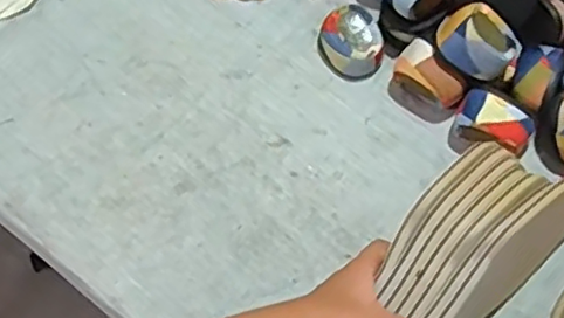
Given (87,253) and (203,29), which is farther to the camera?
(203,29)

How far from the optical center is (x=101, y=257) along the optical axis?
0.579 metres

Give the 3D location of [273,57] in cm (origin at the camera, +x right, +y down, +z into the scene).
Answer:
(-0.8, -9.3, 65.2)

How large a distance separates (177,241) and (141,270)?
0.037 m

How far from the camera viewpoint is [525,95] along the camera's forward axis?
0.589 metres

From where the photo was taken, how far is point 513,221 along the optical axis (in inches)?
19.67

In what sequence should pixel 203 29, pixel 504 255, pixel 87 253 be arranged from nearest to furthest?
1. pixel 504 255
2. pixel 87 253
3. pixel 203 29

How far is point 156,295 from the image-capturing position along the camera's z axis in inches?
22.60

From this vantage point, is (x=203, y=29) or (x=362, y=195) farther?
(x=203, y=29)

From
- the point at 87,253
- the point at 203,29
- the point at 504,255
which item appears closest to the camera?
the point at 504,255

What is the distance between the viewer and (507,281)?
1.758ft

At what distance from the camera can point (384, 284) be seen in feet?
1.657

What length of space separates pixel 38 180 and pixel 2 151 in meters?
0.042

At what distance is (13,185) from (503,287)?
40.7 cm

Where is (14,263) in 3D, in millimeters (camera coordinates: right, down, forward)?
(-507, 199, 1342)

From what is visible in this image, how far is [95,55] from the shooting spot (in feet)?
2.142

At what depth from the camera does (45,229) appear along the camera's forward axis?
1.933 feet

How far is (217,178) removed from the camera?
0.610 m

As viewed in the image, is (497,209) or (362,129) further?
(362,129)

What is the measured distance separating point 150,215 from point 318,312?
19.0 cm

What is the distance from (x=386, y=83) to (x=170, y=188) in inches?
8.45

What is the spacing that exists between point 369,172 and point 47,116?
0.290 metres

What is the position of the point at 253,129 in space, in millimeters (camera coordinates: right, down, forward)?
(-25, -26, 625)
